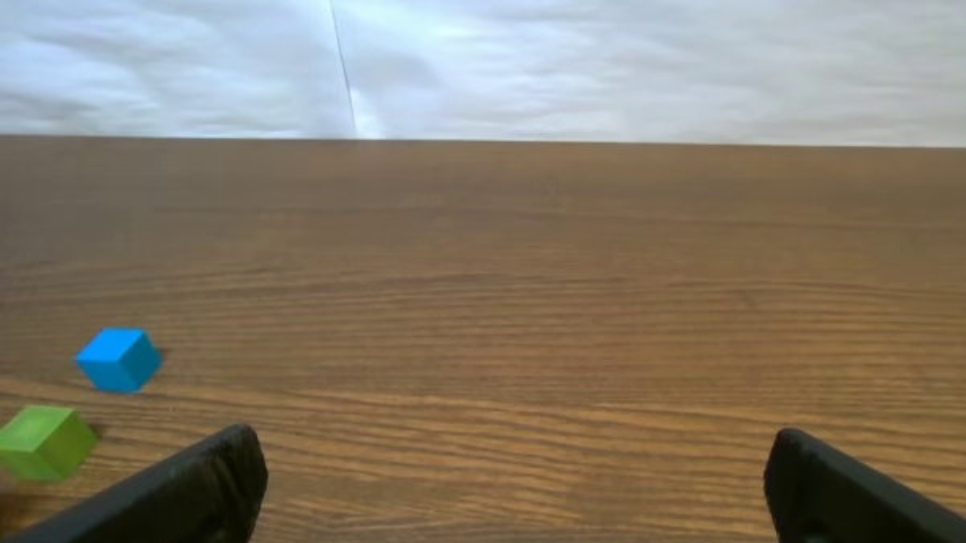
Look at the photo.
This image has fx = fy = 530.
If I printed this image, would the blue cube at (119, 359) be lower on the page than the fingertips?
no
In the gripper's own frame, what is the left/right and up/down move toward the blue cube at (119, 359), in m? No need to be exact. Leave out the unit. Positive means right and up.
(-0.23, -0.10)
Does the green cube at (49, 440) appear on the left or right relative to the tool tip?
left
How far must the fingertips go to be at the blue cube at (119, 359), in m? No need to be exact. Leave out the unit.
0.30
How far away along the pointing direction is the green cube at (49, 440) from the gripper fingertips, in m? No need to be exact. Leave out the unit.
0.11
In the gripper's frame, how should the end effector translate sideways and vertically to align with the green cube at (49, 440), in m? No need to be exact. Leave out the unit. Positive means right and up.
(-0.23, -0.11)
